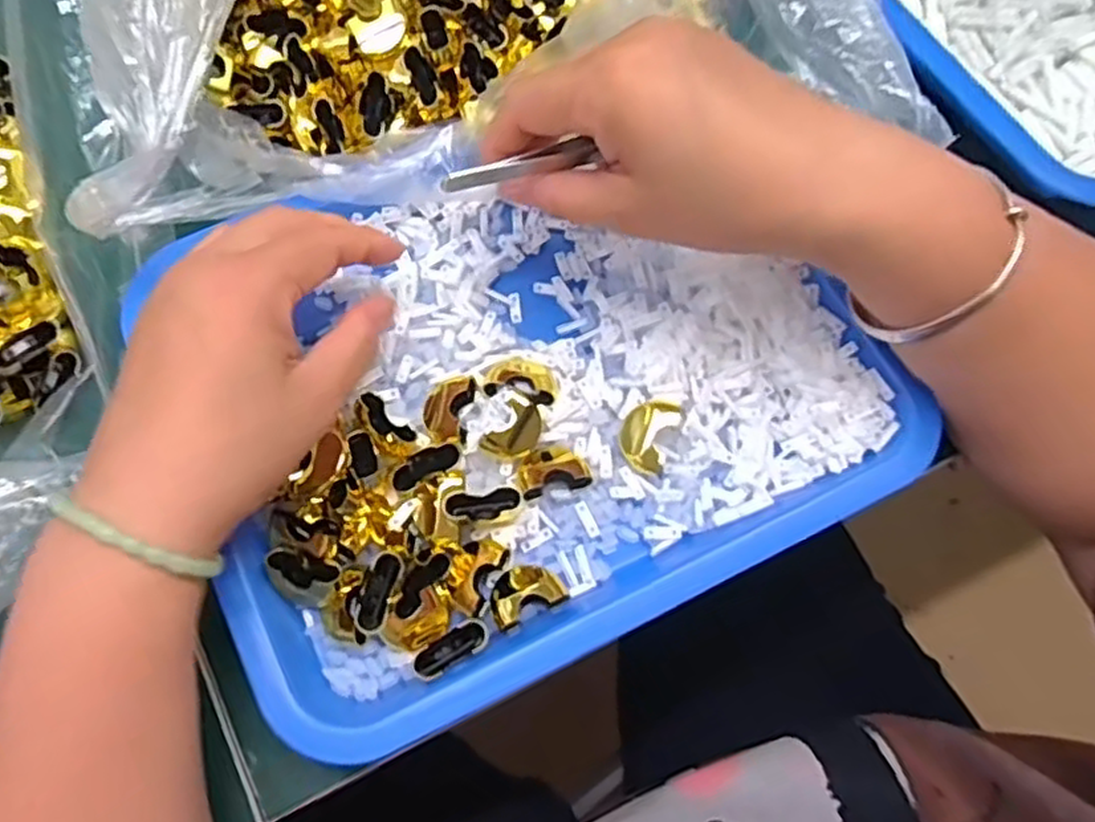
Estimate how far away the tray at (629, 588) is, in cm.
33.3
